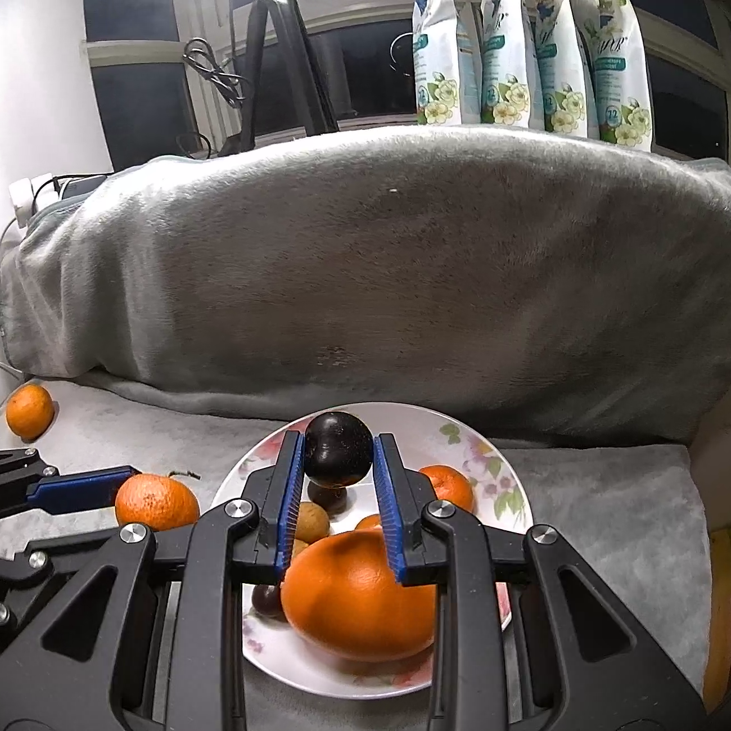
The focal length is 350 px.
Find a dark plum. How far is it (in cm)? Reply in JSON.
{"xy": [338, 457], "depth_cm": 11.1}
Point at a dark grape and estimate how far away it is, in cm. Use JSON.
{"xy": [268, 599], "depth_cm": 13.5}
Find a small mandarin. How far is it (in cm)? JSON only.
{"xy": [448, 485], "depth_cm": 16.3}
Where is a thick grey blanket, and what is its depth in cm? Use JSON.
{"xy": [389, 270], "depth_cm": 17.2}
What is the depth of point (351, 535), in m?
0.136
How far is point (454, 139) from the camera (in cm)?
12.9
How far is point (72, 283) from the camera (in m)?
0.244
